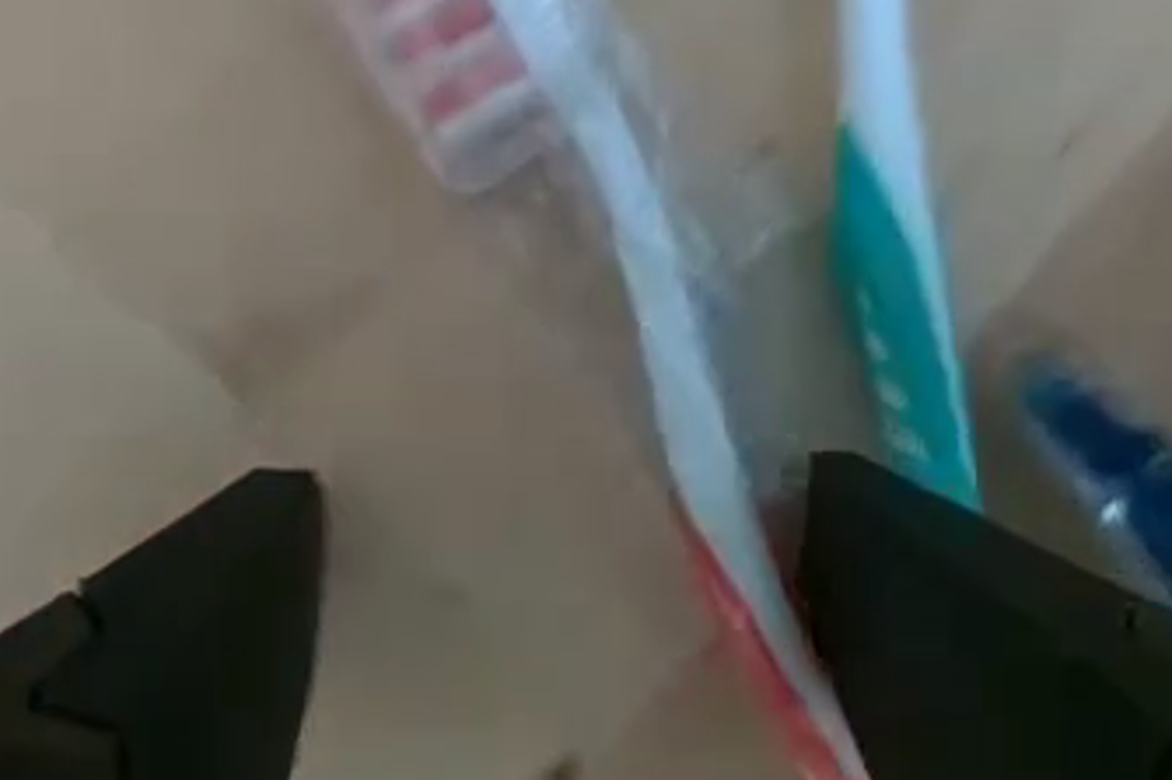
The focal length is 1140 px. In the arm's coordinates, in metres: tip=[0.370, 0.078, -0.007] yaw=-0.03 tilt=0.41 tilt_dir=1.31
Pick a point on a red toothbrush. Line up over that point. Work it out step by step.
Red toothbrush: at (641, 243)
Going straight down, the gripper lands at: (558, 489)
Gap right in the image ≈ 0.006 m
Gap up in the image ≈ 0.023 m
Image right, in the arm's axes = (cos(yaw), sin(yaw)) = (cos(-0.03), sin(-0.03)) = (1.000, -0.030)
Image up, in the arm's axes = (-sin(yaw), cos(yaw)) = (0.030, 1.000)
Move = gap right × image right + gap up × image up = 0.006 × (1.000, -0.030) + 0.023 × (0.030, 1.000) = (0.007, 0.023) m
Goal = tip + move = (0.370, 0.078) + (0.007, 0.023) = (0.377, 0.101) m
Distance to move = √(0.007² + 0.023²) = 0.024 m
Lined up already (within 0.02 m)? 0.024 ≥ 0.02, so no
